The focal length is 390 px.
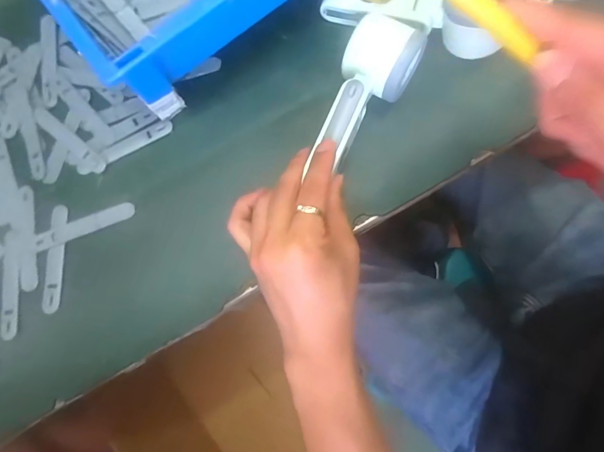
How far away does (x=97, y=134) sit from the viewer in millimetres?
361

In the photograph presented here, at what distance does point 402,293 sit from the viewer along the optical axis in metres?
0.531

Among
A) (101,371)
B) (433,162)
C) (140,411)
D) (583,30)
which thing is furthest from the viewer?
(140,411)

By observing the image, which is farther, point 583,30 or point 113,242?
point 113,242

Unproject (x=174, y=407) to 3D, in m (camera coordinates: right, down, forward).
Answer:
(-0.227, 0.323, 0.691)

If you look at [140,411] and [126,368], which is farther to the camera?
[140,411]

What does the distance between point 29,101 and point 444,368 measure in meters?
0.521

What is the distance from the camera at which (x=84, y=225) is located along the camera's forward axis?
0.343 m

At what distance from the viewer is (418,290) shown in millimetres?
534

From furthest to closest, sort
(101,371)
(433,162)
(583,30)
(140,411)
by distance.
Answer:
(140,411) > (433,162) > (101,371) > (583,30)

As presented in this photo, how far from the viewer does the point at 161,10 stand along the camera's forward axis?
0.334 m

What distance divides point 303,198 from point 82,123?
236 millimetres

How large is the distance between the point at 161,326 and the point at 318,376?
13.7cm

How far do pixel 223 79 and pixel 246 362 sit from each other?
1.859ft

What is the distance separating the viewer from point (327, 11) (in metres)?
0.364

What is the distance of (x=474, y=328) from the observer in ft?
1.545

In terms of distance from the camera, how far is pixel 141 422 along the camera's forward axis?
0.656 meters

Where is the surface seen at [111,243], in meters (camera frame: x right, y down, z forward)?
(-0.166, 0.016, 0.340)

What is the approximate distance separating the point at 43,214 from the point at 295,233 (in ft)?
0.797

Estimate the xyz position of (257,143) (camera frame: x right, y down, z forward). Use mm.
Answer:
(-41, -75, 357)

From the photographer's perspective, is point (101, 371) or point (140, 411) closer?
point (101, 371)

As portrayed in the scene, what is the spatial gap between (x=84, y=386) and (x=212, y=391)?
0.442 meters

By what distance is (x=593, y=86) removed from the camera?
0.657 feet
